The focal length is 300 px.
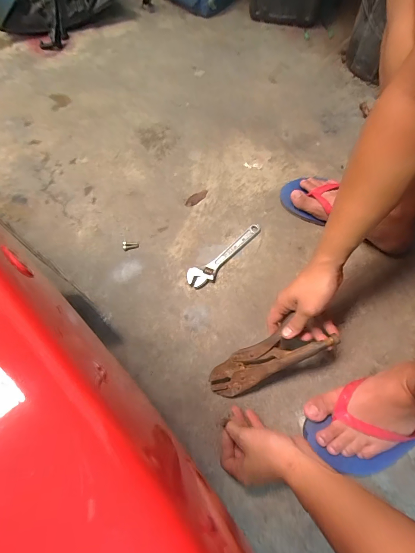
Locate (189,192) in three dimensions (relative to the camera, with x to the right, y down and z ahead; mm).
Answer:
(-42, -198, 710)

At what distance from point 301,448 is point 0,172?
87.1cm

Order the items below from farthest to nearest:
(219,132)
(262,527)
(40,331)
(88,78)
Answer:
(88,78)
(219,132)
(262,527)
(40,331)

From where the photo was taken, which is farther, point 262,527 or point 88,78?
point 88,78

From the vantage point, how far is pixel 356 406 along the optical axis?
0.470 meters

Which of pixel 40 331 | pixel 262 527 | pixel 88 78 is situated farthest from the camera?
pixel 88 78

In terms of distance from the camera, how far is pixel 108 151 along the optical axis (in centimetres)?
75.9

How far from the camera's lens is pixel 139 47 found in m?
0.903

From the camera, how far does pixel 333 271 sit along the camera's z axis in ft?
1.414

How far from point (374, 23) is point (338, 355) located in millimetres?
800

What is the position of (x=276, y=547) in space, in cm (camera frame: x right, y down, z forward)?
(10.2, 40.3, 45.1)

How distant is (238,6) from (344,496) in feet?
4.344

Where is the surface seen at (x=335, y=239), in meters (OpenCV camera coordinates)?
(0.175, -0.051, 0.413)

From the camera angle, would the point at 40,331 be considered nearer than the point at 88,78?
Yes

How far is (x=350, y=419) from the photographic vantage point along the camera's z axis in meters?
0.471

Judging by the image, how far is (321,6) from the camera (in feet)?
3.024

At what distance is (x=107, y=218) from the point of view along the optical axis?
682mm

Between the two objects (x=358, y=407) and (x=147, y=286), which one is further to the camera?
(x=147, y=286)

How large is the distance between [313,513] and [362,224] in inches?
13.49

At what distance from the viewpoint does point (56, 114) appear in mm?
818

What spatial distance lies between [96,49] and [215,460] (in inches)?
44.19

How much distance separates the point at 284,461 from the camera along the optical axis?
36.8 centimetres

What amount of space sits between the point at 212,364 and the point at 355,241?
0.315m
